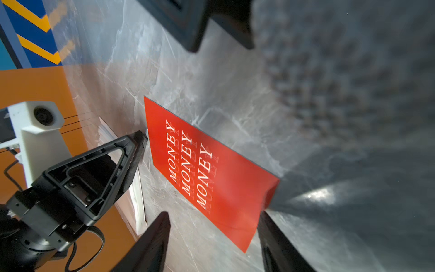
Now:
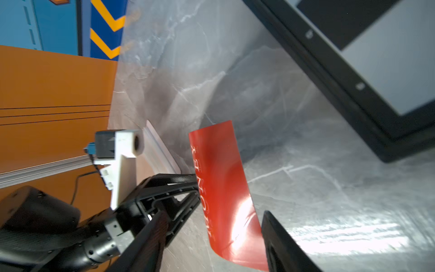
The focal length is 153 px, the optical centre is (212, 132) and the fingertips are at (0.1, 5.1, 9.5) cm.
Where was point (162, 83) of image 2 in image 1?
[92, 72]
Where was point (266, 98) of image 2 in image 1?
[155, 43]
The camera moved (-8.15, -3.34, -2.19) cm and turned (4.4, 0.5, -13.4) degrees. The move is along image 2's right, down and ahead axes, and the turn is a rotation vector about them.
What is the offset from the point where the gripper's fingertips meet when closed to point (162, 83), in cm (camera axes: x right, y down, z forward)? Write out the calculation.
Same point in image 1: (92, 72)
Lens distortion: small
Without the rotation = (92, 72) rotated by (-4.4, -0.5, 13.4) degrees = (109, 59)
Parallax in x = 109 − 162 = -53 px
Pixels from centre = 109 − 212 = -103 px
Depth = (focal length × move right − pixels from centre × move ahead) ÷ parallax = (153 × (-8.15) − (-103) × (-2.19)) ÷ (-53) = (-1246.95 − 225.57) ÷ (-53) = -1472.52 ÷ (-53) = 27.8 cm
Right of the camera ≈ -9.3 cm
Down from the camera ≈ -8.3 cm
Offset = (right, down, depth) − fingertips = (-9.3, -8.3, 27.8) − (0.1, 5.1, 9.5) = (-9.4, -13.4, 18.3) cm
Between the fingers? no
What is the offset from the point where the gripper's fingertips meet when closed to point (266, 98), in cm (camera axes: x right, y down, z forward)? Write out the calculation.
Same point in image 1: (155, 43)
Lens distortion: small
Without the rotation = (155, 43) rotated by (-4.4, -0.5, 13.4) degrees = (176, 47)
Parallax in x = 176 − 266 = -90 px
Pixels from centre = 176 − 212 = -36 px
Depth = (focal length × move right − pixels from centre × move ahead) ÷ parallax = (153 × (-8.15) − (-36) × (-2.19)) ÷ (-90) = (-1246.95 − 78.84) ÷ (-90) = -1325.79 ÷ (-90) = 14.7 cm
Right of the camera ≈ 5.2 cm
Down from the camera ≈ -3.1 cm
Offset = (right, down, depth) − fingertips = (5.2, -3.1, 14.7) − (0.1, 5.1, 9.5) = (5.1, -8.2, 5.2) cm
Between the fingers? no
